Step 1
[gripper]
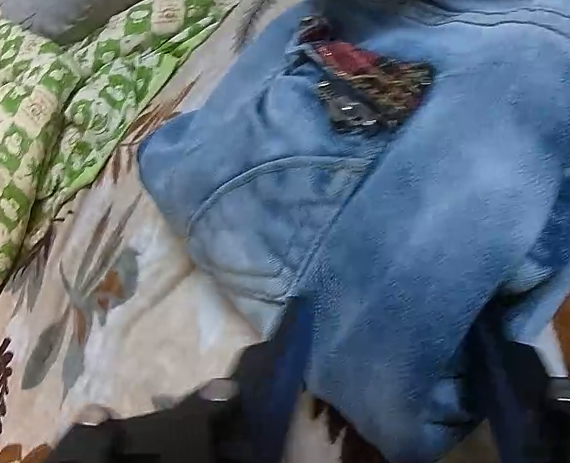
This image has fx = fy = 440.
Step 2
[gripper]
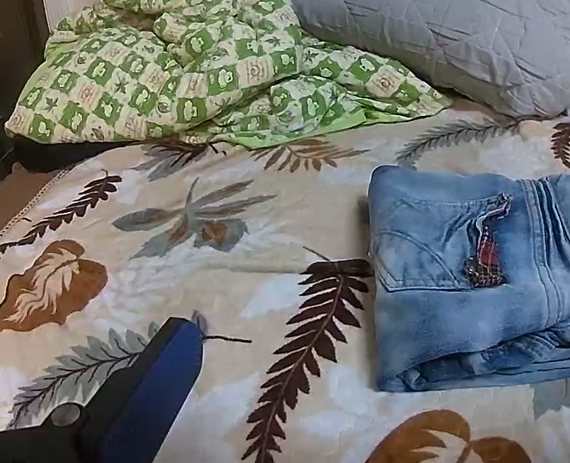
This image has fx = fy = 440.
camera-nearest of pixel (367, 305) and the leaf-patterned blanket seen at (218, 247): pixel (367, 305)
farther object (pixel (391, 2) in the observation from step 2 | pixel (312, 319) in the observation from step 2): pixel (391, 2) in the observation from step 2
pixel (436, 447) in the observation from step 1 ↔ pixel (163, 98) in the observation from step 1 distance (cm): 41.5
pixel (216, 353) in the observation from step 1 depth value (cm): 19.8
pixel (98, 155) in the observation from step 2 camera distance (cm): 60.9
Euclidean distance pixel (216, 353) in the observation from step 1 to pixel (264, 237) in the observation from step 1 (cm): 8.1
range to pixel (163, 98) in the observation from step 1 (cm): 42.8
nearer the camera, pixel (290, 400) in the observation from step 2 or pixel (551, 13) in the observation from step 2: pixel (290, 400) in the observation from step 2
